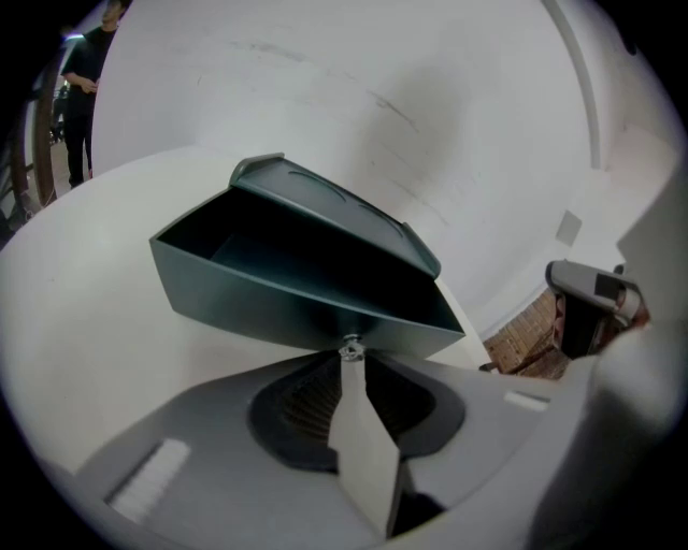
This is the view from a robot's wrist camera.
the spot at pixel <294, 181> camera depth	15.8 cm
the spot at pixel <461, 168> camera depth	37.9 cm
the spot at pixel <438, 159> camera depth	36.4 cm
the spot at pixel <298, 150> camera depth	32.4 cm
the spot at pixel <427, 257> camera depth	20.8 cm
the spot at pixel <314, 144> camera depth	32.0 cm
